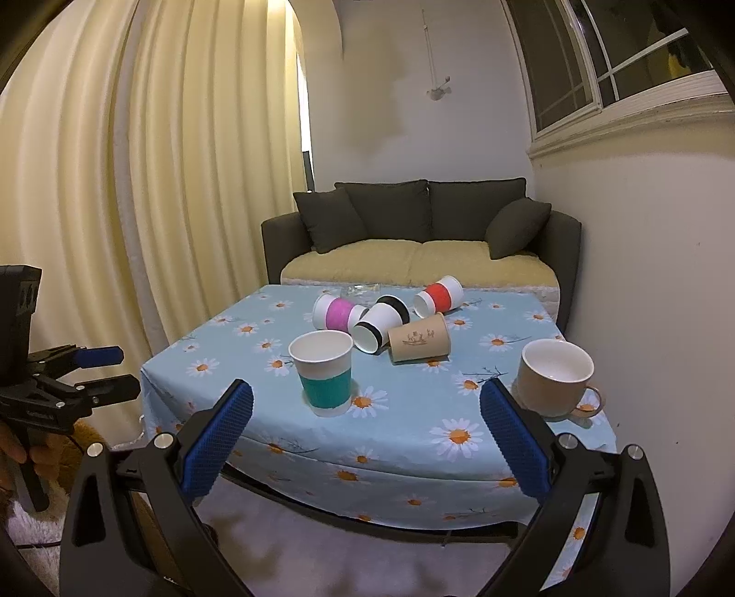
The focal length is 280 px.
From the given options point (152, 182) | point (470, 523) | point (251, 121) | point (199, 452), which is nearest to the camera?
point (199, 452)

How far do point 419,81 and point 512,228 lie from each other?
1.089m

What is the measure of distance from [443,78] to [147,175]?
161.5 cm

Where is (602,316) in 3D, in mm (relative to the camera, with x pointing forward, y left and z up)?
(657, -751, -36)

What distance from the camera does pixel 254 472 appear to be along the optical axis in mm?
430

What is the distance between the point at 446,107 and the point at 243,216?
1.297 meters

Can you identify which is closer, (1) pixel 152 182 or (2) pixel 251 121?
(1) pixel 152 182

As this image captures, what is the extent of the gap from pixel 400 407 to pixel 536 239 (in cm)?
105.7

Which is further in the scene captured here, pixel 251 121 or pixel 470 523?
pixel 251 121

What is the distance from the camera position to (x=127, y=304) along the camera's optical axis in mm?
712

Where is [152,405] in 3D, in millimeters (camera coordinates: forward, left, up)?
(447, 451, -215)

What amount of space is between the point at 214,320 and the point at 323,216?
0.829 meters

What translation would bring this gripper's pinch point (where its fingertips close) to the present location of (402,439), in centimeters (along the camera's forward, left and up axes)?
(16.0, -4.1, -11.4)

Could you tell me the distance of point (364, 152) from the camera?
1.572 meters

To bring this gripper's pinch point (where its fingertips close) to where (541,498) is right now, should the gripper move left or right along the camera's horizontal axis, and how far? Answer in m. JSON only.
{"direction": "right", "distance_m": 0.050}

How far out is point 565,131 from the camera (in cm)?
74.0

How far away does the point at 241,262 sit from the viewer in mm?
1322

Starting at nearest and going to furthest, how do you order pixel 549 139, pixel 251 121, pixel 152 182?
1. pixel 152 182
2. pixel 549 139
3. pixel 251 121

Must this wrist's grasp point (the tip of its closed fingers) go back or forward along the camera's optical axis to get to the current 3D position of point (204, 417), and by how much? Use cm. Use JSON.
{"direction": "back", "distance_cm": 4.8}

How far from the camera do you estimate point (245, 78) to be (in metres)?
1.042

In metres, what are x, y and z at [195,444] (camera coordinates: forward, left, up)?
(0.068, 0.052, -0.043)

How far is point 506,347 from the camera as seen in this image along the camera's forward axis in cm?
43.6

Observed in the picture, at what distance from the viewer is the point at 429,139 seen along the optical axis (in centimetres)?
142.1

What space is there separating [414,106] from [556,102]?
85.6 cm

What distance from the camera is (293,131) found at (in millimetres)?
1612

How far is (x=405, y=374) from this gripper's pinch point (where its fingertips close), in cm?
28.8

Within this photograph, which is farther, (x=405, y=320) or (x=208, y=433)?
(x=405, y=320)
